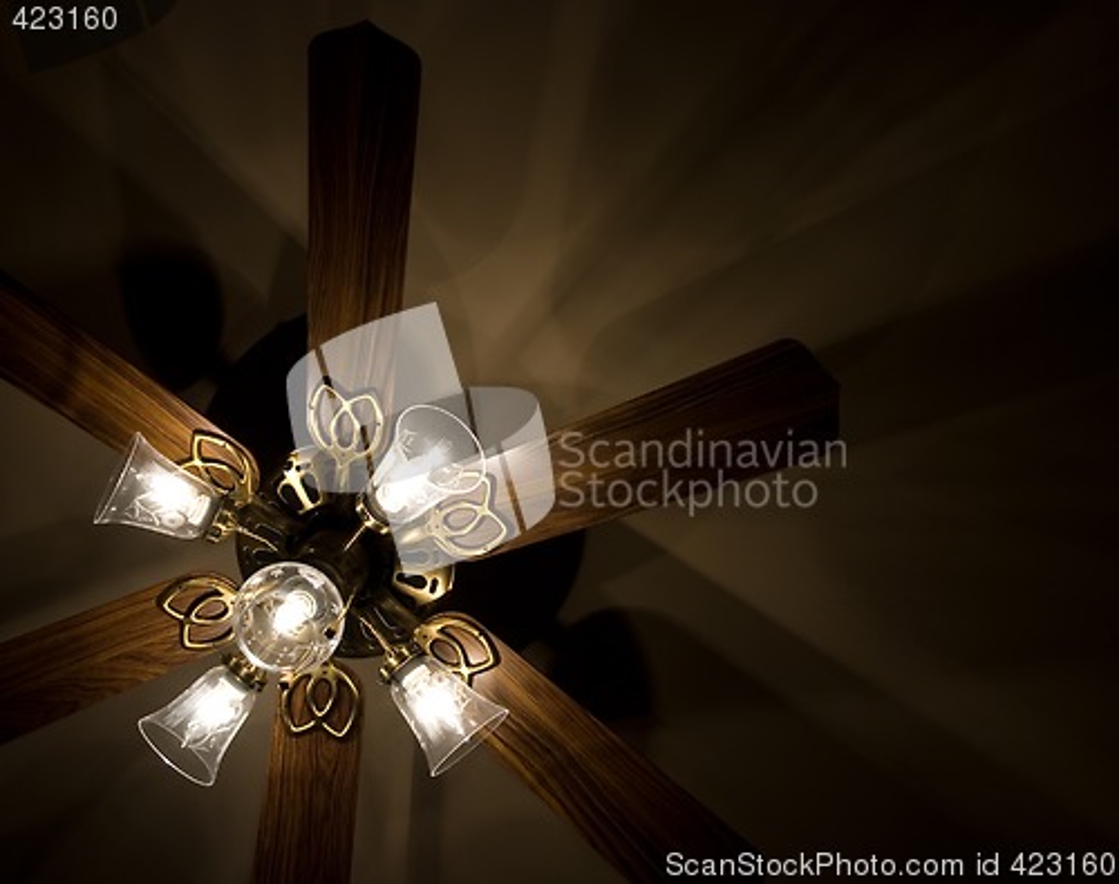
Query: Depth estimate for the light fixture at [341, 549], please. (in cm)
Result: 135 cm
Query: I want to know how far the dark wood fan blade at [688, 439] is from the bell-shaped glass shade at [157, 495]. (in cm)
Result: 59 cm
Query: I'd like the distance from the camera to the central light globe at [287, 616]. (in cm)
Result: 127 cm
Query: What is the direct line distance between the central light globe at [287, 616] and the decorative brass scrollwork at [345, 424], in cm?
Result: 23 cm
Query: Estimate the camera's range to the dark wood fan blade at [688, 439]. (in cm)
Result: 117 cm
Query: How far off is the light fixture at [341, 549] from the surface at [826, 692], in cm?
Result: 78 cm
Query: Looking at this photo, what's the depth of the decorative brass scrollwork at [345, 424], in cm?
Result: 133 cm
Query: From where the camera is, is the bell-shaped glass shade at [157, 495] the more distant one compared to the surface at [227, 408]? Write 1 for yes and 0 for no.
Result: 0
